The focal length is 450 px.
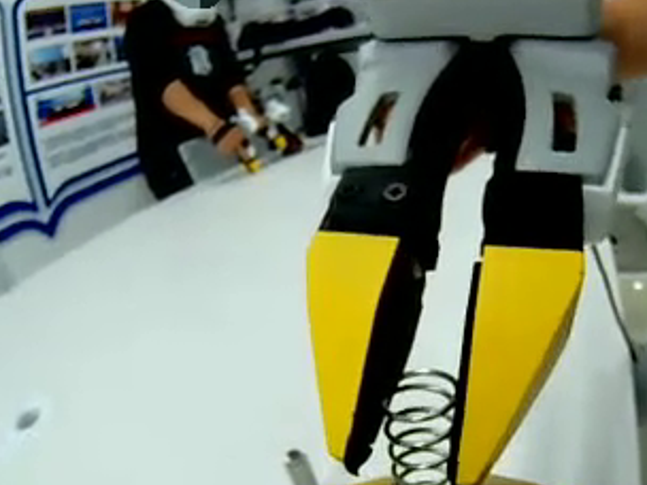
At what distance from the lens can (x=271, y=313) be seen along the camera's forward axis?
553mm

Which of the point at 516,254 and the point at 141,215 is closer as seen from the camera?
the point at 516,254

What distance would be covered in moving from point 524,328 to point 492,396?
0.014 m

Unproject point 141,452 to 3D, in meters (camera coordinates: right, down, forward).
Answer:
(-0.175, 0.183, 0.358)

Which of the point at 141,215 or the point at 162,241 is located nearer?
the point at 162,241

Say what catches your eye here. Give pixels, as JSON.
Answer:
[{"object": "spring", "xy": [422, 466]}]

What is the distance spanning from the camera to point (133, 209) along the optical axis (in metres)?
2.505

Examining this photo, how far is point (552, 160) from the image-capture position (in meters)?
0.093

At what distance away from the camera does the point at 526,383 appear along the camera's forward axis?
69 mm

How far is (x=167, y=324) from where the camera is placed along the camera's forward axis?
0.577 m

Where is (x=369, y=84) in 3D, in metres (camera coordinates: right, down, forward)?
(0.013, -0.049, 0.132)

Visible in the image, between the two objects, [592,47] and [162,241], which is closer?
[592,47]

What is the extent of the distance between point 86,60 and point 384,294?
8.632ft

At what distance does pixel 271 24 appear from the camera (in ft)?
7.939

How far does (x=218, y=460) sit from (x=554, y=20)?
1.214 feet

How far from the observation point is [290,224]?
0.864 meters

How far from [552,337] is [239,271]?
0.652 metres

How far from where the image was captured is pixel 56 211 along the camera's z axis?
205.5 centimetres
